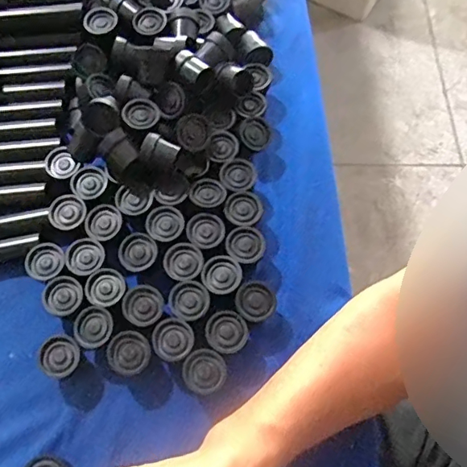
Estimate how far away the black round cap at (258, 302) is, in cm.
42.6
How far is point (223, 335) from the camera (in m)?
0.405
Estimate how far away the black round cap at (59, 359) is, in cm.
41.4
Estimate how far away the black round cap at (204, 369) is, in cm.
40.5
